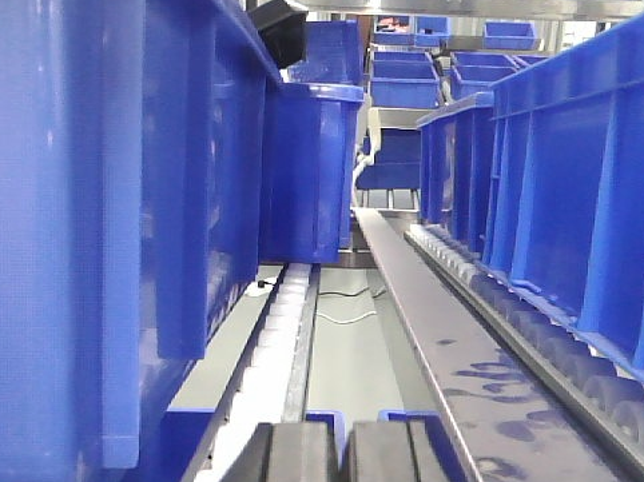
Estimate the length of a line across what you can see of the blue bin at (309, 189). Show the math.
Actual size ≈ 17.2 cm
Opposite edges: (305, 261), (316, 84)
Size in the image = sqrt((316 - 305)^2 + (261 - 84)^2) = 177 px
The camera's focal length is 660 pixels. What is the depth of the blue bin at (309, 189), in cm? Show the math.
Depth = focal length * actual size / size in the image = 660 * 17.2 / 177 = 64.1 cm
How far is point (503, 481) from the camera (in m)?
0.219
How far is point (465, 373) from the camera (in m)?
0.338
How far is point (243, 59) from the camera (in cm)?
40.5
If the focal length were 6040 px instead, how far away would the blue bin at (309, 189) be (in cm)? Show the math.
Depth = focal length * actual size / size in the image = 6040 * 17.2 / 177 = 586.9 cm
